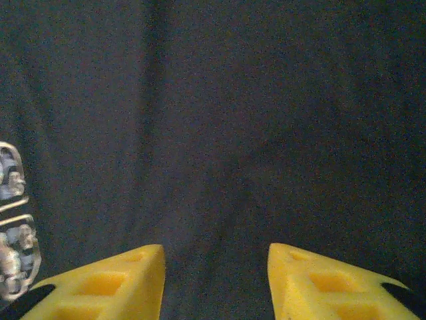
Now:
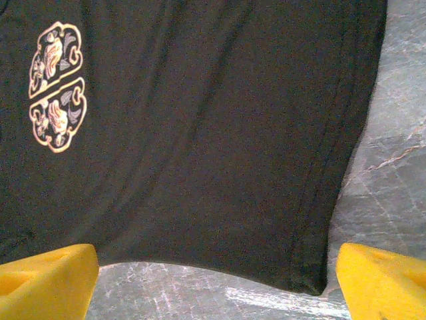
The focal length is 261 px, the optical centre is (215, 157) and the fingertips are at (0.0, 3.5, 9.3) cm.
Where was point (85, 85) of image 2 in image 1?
[34, 226]
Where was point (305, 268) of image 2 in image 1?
out of view
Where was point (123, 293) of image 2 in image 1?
out of view
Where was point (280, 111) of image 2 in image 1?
out of view
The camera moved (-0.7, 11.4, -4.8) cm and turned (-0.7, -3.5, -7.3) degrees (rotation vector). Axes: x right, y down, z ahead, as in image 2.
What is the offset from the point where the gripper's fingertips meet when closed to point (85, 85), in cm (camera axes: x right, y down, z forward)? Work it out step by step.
In image 1: (34, 226)
Lens distortion: small
Without the rotation = (34, 226) rotated by (0.7, 3.5, 7.3) degrees = (50, 198)
Disparity in y = 198 - 85 = 113 px
Pixels from centre = 198 - 157 = 41 px
Depth = (focal length · move down - pixels from centre · move ahead) / disparity = (261 · 11.4 - 41 · (-4.8)) / 113 = (2975.4 - (-196.8)) / 113 = 3172.2 / 113 = 28.1 cm
Right of the camera ≈ -14.2 cm
Down from the camera ≈ -7.8 cm
Offset = (right, down, depth) - fingertips = (-14.2, -7.8, 28.1) - (0.0, 3.5, 9.3) = (-14.2, -11.3, 18.8) cm
Would the fingertips close on that exact spot? no
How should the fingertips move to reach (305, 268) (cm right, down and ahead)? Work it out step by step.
In image 1: out of view, so can't triangulate
Depth ≈ 14.9 cm
Right of the camera = (x - centre x) · depth / focal length = (305 - 215) · 14.9 / 261 = 5.1 cm
Down from the camera = (y - centre y) · depth / focal length = (268 - 157) · 14.9 / 261 = 6.3 cm
Offset = (right, down, depth) - fingertips = (5.1, 6.3, 14.9) - (0.0, 3.5, 9.3) = (5.1, 2.8, 5.6) cm
Would the fingertips close on that exact spot? no
